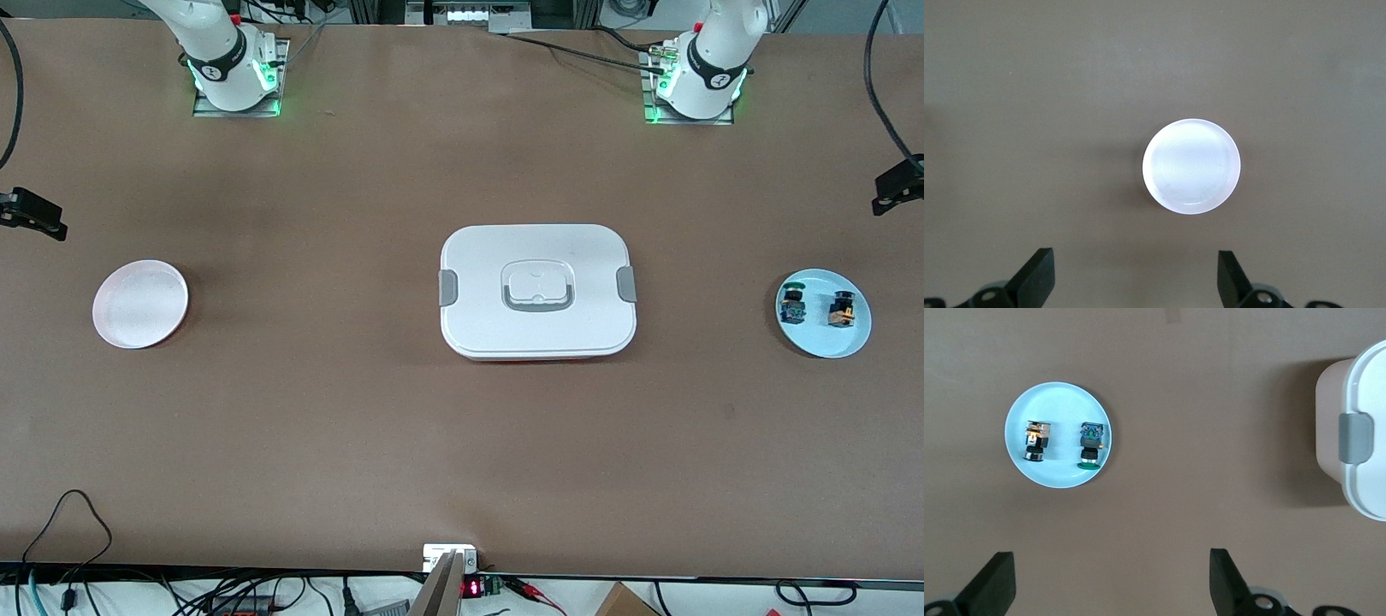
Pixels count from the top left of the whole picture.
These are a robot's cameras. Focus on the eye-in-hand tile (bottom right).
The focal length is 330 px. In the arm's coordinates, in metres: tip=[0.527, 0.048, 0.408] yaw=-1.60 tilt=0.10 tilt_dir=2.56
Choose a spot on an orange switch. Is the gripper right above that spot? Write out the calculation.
Orange switch: at (1037, 442)
Going straight down, the gripper lands at: (1142, 427)
Gap right in the picture ≈ -0.173 m
Gap up in the picture ≈ -0.016 m
Picture right, in the arm's axes = (cos(yaw), sin(yaw)) = (cos(-1.60), sin(-1.60)) = (-0.029, -1.000)
Picture up, in the arm's axes = (-sin(yaw), cos(yaw)) = (1.000, -0.029)
Move = gap right · picture right + gap up · picture up = -0.173 · (-0.029, -1.000) + (-0.016) · (1.000, -0.029) = (-0.011, 0.173) m
Target = tip + move = (0.527, 0.048) + (-0.011, 0.173) = (0.516, 0.221) m
Distance to move = √((-0.011)² + 0.173²) = 0.173 m
Lined up (within 0.02 m)? 0.173 ≥ 0.02, so no
